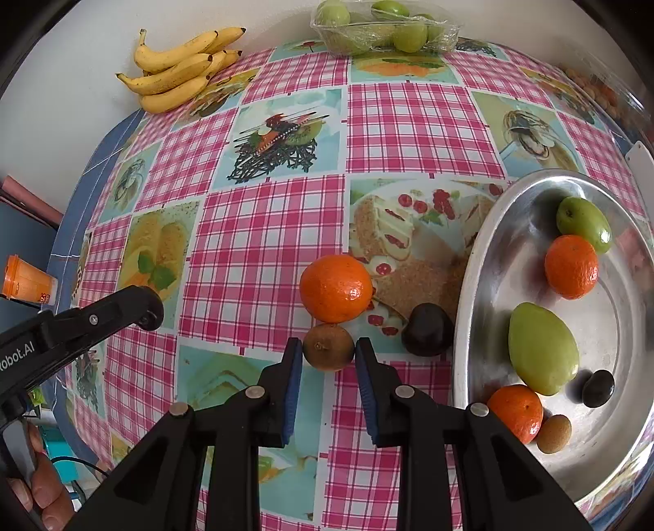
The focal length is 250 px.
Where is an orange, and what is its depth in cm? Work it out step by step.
Pixel: (337, 284)
Edge pixels: (301, 298), (370, 279)
Size in pixels = sqrt((370 - 301)**2 + (298 - 279)**2) = 72 px
True size ~ 3.6 cm
Distance = focal length * true size / size in pixels = 250 * 3.6 / 72 = 12.5 cm
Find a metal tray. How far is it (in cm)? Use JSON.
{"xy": [482, 342], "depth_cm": 11.9}
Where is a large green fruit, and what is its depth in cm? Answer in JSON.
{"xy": [536, 342], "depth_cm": 8.9}
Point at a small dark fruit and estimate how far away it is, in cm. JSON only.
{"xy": [428, 334], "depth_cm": 11.5}
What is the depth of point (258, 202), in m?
0.180
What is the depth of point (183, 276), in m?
0.181
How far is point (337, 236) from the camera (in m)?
0.160
